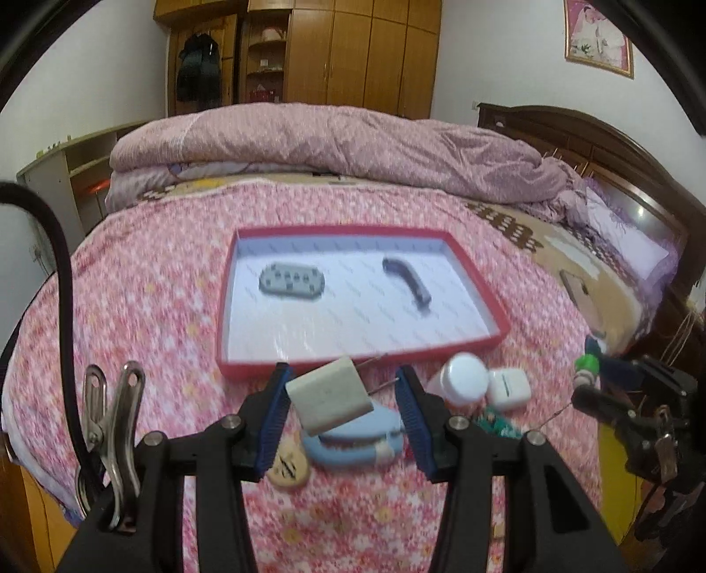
**Question:** What depth would a depth sensor at the camera report for the floral cloth bedspread located at 168,282?
**Answer:** 26.0 cm

**Question:** What's the distance from my viewpoint to the spot at 203,224?
**Answer:** 38.7 cm

**Question:** Please verify whether the lens is less than 82 cm from the spot at 355,251. (yes/no)
**Answer:** yes

**Question:** Please report the distance between the lens and the spot at 526,311.
**Answer:** 29.8 cm

**Question:** Pick the nearer of the red tray located at 227,309 and the spot at 185,432.
**Answer:** the spot at 185,432

**Question:** Does the spot at 296,241 or the spot at 258,117 sit farther from the camera?
**Answer:** the spot at 258,117

**Question:** How far into the scene is the spot at 290,386, counting from the camera?
**Answer:** 9.7 cm

